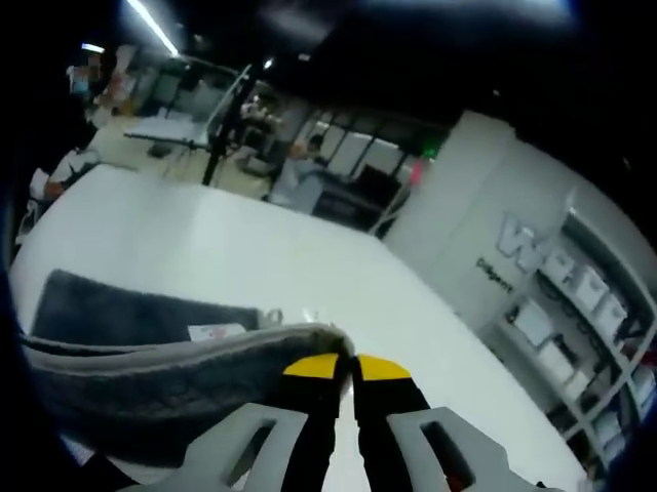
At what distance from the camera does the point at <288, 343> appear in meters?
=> 0.12 metres.
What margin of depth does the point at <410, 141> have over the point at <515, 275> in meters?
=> 1.62 metres.
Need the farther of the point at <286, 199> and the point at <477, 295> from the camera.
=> The point at <286, 199>.
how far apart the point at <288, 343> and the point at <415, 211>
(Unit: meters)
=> 2.63 metres.
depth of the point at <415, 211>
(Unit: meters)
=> 2.51 metres.
